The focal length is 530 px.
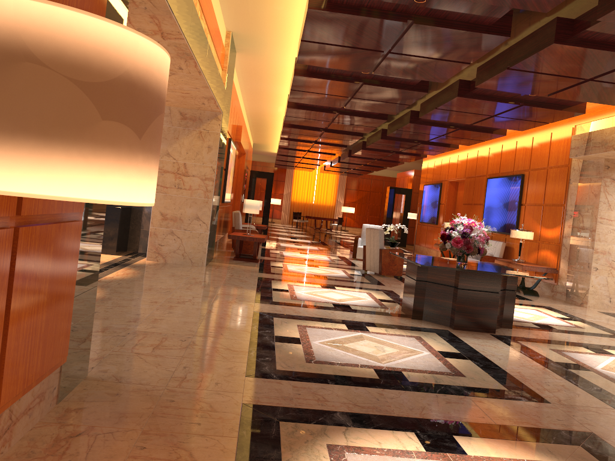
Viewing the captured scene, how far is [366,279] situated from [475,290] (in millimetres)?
3975

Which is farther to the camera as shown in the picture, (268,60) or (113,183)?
(268,60)

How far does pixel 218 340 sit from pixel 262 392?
1.27m

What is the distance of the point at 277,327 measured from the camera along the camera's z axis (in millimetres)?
5433

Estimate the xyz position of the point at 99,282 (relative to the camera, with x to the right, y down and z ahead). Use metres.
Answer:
(-2.66, 0.93, 6.79)

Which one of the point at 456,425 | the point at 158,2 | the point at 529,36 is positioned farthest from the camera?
the point at 529,36

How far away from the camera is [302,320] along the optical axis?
233 inches

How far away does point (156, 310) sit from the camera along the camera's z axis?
5.58m

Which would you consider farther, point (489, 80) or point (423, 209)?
point (423, 209)

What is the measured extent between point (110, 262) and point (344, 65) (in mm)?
4875

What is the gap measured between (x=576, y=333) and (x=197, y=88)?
6094mm

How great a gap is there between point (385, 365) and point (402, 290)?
487 centimetres

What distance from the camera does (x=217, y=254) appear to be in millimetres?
11677

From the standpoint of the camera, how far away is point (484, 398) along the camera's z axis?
3.93 m

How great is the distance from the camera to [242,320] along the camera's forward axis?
18.3 feet

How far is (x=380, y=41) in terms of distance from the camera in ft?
20.5

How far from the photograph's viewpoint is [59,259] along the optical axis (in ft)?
8.75

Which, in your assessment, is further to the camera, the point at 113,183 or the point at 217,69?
the point at 217,69

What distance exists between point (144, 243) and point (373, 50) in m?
6.08

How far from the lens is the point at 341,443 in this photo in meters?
2.90

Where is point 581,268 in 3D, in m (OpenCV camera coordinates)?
(5.11, 1.11, 9.92)

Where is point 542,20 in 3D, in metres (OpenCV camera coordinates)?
(3.23, -2.59, 7.31)

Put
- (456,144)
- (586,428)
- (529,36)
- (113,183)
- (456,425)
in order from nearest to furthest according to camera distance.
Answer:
(113,183)
(456,425)
(586,428)
(529,36)
(456,144)
